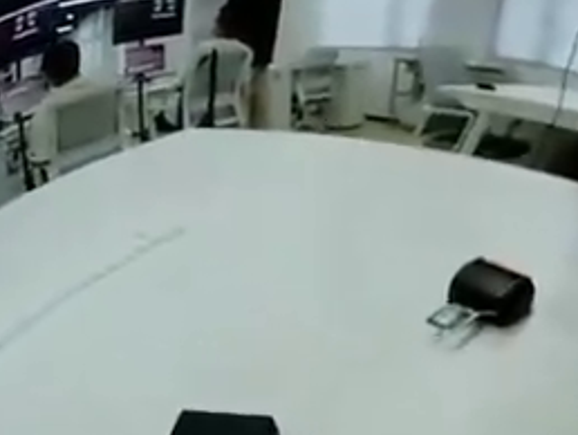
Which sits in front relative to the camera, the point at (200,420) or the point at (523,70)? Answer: point at (200,420)
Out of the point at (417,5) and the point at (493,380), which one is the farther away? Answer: point at (417,5)
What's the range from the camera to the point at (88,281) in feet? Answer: 1.4
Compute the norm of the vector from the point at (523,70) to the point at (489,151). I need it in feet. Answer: 6.2
